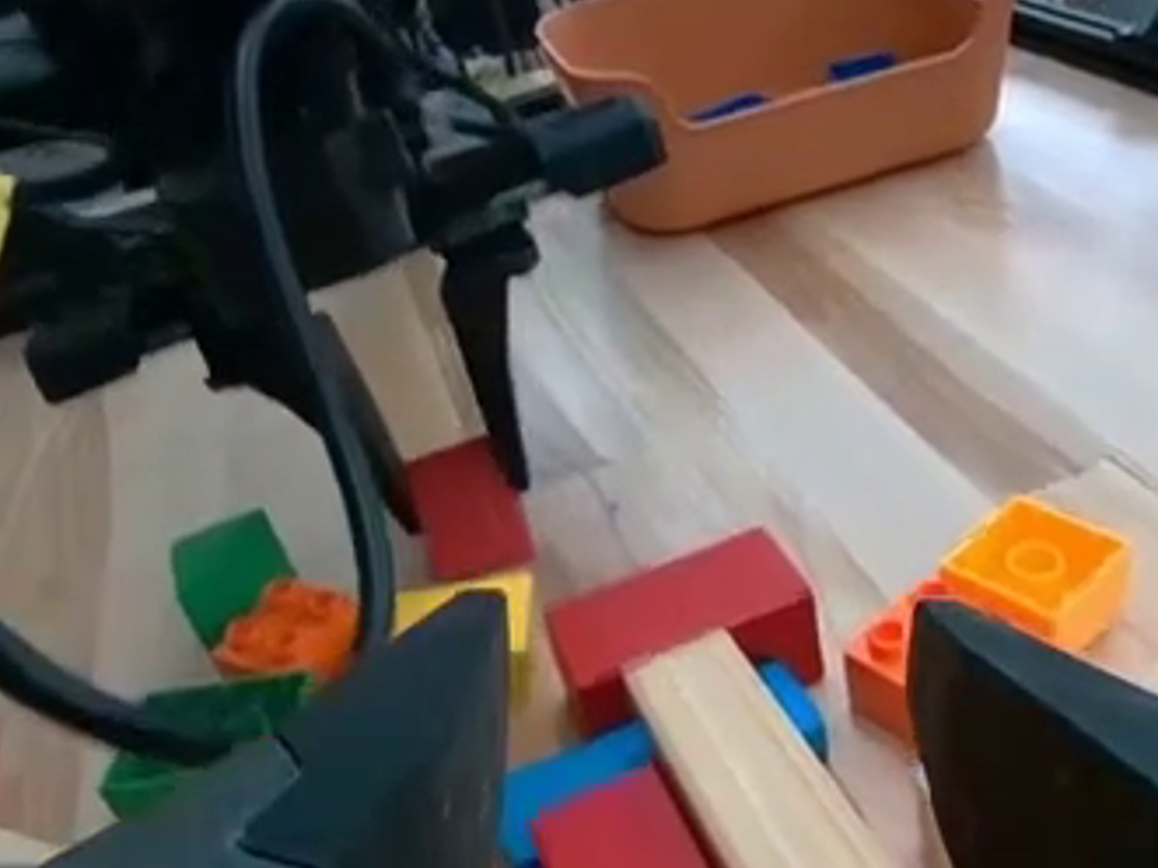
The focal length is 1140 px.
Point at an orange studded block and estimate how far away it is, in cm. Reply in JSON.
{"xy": [1040, 565], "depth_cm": 27.1}
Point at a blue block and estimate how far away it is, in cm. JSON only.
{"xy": [575, 771], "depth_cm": 25.4}
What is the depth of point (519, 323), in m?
0.474
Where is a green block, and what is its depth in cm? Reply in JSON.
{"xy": [232, 558], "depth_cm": 32.9}
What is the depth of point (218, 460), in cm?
43.1
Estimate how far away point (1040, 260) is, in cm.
42.7
